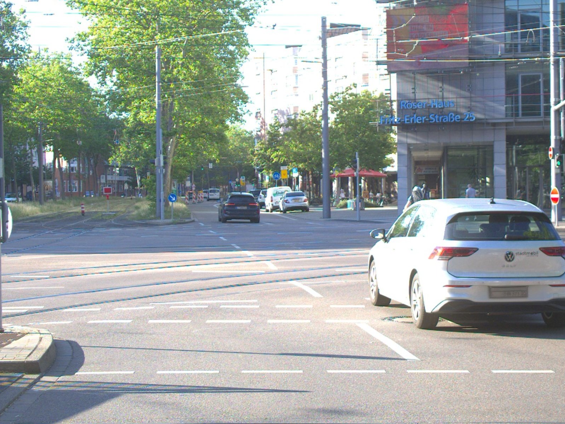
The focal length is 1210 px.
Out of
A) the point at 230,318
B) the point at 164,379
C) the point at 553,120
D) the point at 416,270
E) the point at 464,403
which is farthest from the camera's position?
the point at 553,120

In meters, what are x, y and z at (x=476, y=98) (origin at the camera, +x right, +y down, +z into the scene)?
(10.17, -5.92, 63.37)

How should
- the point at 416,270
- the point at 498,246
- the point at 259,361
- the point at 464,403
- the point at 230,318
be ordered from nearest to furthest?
the point at 464,403 < the point at 259,361 < the point at 498,246 < the point at 416,270 < the point at 230,318

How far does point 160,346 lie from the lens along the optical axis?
11.9m

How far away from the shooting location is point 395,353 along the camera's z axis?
11519 mm

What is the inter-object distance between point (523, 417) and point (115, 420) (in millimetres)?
2770

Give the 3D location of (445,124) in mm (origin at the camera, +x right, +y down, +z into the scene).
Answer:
(8603, -4565, 64016)

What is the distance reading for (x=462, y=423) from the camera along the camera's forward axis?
26.7ft

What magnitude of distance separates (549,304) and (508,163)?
5122cm

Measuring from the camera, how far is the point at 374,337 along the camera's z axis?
12763mm

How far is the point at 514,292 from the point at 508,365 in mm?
1713

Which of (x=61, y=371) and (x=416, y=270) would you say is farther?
(x=416, y=270)

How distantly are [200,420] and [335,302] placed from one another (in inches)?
342

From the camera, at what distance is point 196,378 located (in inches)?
395

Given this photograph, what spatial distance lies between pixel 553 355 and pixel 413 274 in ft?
9.33

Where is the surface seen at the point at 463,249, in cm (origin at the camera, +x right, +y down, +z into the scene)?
(188, 39, 1259)

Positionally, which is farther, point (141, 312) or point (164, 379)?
point (141, 312)

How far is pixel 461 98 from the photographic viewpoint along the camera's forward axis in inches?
2503

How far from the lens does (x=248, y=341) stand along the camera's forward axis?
40.6 ft

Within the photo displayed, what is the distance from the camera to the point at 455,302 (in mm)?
12569

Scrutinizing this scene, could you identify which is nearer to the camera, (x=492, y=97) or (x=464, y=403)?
(x=464, y=403)

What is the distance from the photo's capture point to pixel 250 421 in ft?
27.0

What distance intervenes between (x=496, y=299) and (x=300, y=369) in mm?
2828
